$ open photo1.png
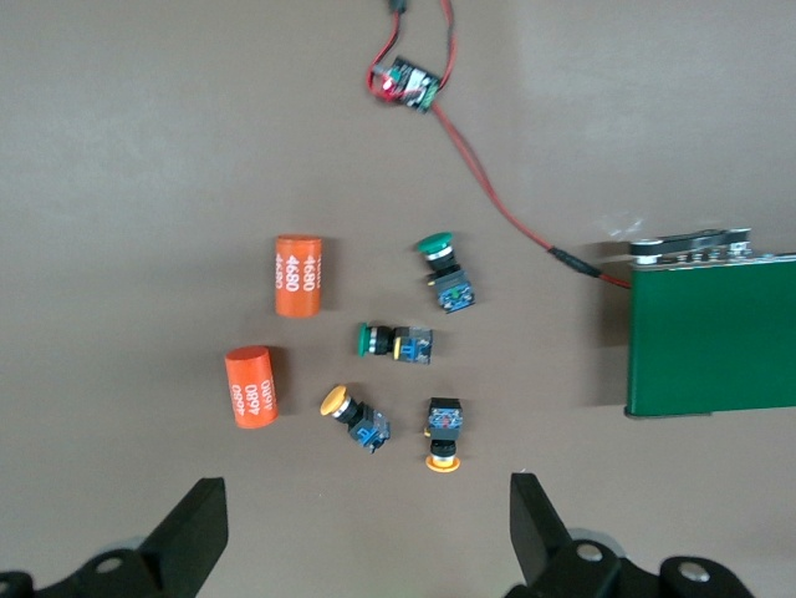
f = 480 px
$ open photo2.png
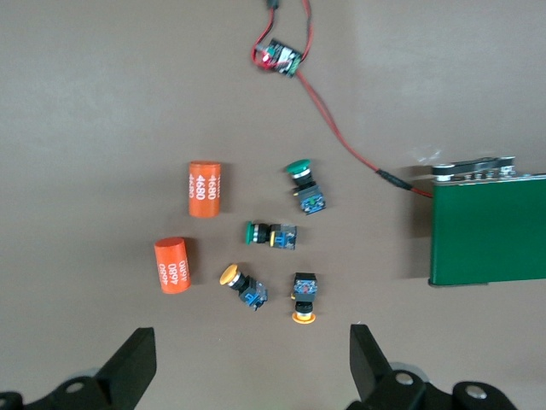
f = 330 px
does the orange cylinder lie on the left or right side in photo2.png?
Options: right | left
left
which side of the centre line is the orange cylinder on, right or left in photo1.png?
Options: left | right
left
